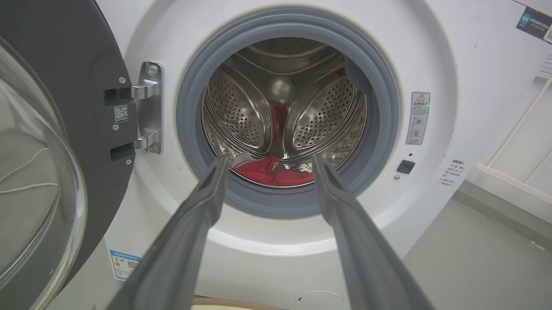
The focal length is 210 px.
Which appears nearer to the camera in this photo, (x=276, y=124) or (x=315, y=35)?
(x=315, y=35)

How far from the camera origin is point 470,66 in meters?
0.268

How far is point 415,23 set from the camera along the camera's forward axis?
0.855 ft

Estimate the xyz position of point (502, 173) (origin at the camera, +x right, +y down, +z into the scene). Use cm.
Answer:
(158.3, 16.4, 141.2)

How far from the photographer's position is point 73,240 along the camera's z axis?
172 millimetres

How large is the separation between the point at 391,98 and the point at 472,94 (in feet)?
0.345

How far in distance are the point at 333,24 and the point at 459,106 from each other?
0.213 metres

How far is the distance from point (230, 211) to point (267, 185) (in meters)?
0.112

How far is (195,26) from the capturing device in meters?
0.274

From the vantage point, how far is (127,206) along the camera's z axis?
39.0 cm

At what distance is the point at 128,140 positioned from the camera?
0.931 ft

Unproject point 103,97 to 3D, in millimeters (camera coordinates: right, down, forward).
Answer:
(-191, -59, 234)

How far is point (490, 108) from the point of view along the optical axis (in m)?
0.292

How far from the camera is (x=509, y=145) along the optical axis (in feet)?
4.425

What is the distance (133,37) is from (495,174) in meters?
2.103

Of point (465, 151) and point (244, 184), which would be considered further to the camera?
point (244, 184)

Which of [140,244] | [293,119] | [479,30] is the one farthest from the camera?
[293,119]

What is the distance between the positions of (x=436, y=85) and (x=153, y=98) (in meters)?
0.408

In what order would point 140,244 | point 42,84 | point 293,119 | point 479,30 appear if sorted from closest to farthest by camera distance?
1. point 42,84
2. point 479,30
3. point 140,244
4. point 293,119

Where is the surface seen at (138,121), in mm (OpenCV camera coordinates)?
(-210, -44, 327)

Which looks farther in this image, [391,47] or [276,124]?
[276,124]

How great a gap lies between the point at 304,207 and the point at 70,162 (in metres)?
0.344

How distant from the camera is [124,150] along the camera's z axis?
286 millimetres
